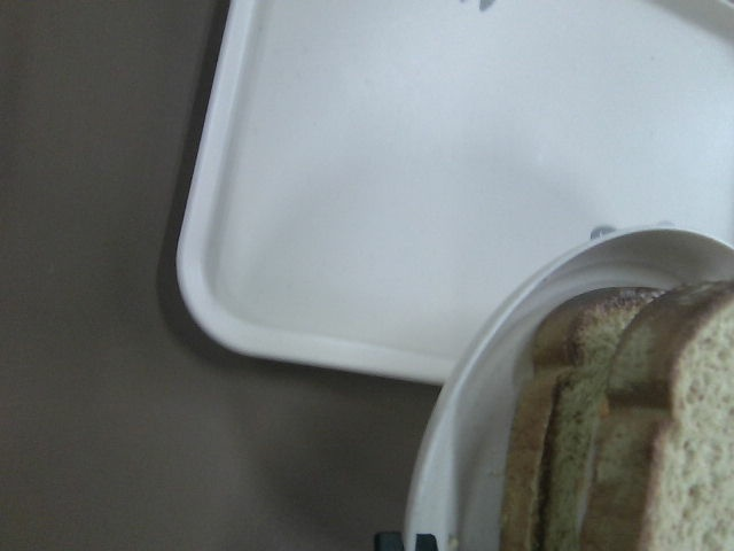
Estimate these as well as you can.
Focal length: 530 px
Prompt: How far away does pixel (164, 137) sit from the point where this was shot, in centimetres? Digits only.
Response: 19.7

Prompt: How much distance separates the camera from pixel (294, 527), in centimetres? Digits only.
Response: 20.8

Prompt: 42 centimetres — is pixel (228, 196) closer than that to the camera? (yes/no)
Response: yes

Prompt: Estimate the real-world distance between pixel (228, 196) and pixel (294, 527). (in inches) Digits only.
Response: 5.1

